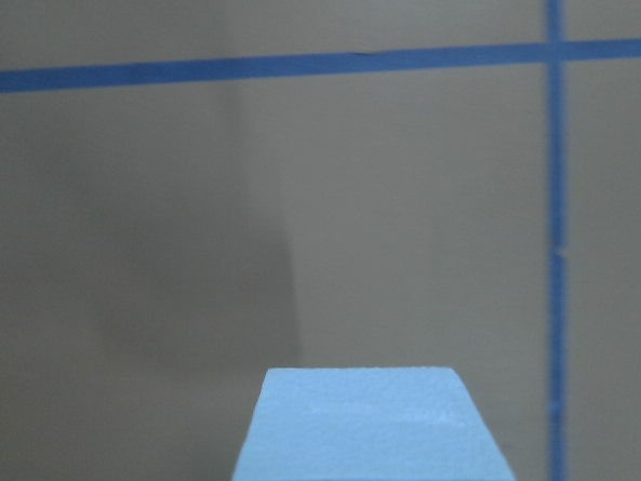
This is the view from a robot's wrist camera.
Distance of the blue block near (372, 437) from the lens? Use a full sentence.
The picture puts the blue block near (372, 437) at a depth of 0.136 metres.
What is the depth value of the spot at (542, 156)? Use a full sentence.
The picture puts the spot at (542, 156) at a depth of 0.257 metres.
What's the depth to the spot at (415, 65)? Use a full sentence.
Seen from the camera, the spot at (415, 65) lies at a depth of 0.248 metres.
